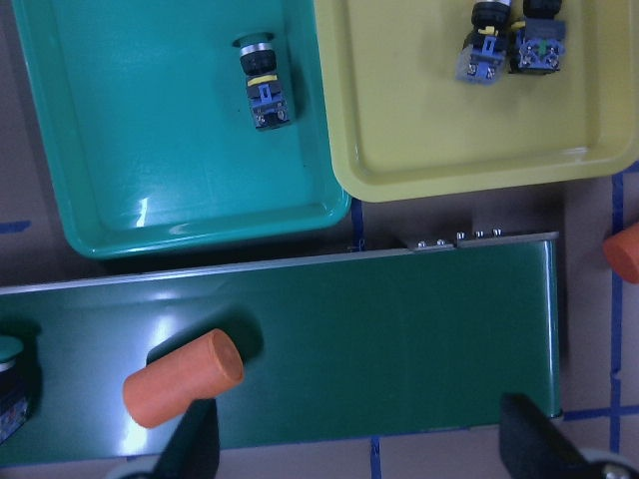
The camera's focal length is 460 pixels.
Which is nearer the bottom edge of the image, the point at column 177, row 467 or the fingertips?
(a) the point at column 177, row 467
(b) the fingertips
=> (a) the point at column 177, row 467
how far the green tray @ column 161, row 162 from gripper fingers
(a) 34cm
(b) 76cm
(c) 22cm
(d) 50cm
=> (a) 34cm
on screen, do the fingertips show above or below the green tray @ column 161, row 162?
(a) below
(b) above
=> (a) below
